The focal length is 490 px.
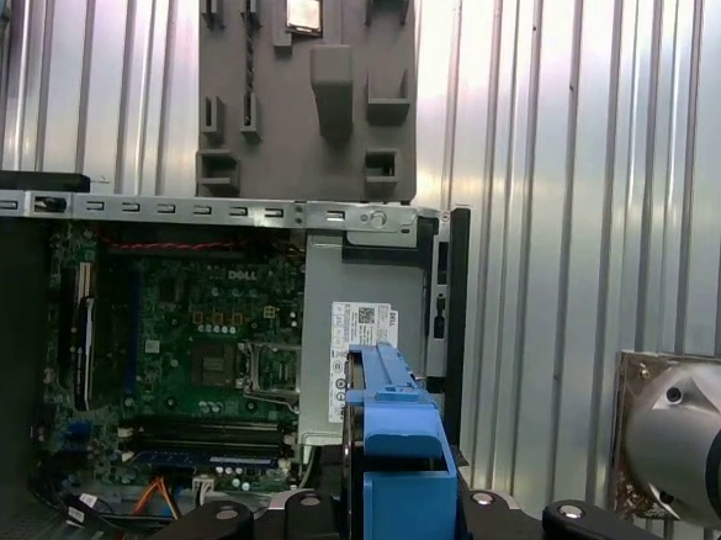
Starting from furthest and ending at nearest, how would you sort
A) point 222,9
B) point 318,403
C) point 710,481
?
point 222,9, point 710,481, point 318,403

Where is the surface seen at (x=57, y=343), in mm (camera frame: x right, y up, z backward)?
(-283, -68, -448)

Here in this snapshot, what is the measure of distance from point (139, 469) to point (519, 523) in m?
0.427

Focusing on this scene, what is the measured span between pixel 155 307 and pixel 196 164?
0.137 metres

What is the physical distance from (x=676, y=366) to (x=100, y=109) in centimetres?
60.9

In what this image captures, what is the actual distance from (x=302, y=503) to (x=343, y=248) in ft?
0.698

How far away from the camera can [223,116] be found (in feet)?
1.537

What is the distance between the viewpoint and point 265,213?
0.990 ft

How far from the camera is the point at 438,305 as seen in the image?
1.000 feet

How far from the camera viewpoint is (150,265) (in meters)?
0.453

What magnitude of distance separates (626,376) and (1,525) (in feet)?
1.866

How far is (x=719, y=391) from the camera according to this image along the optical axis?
1.372 feet

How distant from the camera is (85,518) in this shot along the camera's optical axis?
378 mm

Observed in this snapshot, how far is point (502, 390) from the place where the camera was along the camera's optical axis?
47.7cm

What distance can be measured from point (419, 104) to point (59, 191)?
1.070 feet

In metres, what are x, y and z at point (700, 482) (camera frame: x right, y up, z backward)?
(0.273, -0.171, -0.388)

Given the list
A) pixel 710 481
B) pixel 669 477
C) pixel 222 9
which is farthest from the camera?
pixel 222 9

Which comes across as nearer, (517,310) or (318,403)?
(318,403)

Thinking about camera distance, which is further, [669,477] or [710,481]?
[669,477]

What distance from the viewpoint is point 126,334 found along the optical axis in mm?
431

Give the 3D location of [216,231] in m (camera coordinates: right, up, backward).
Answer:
(-0.092, 0.025, -0.313)

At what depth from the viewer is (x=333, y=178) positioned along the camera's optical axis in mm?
472
